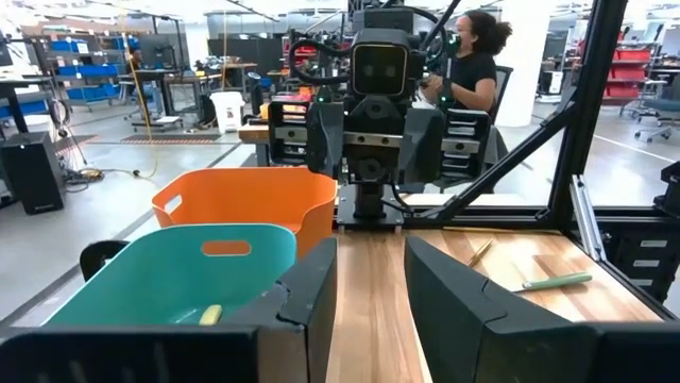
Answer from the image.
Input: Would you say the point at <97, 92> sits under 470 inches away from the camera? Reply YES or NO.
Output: YES
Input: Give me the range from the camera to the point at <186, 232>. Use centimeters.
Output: roughly 42.1 centimeters
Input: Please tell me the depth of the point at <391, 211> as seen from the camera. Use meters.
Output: roughly 0.685 meters
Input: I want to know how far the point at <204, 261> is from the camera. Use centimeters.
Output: roughly 43.4 centimeters
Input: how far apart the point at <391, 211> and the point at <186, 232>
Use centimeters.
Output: roughly 39.1 centimeters
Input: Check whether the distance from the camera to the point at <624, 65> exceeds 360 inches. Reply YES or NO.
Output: NO
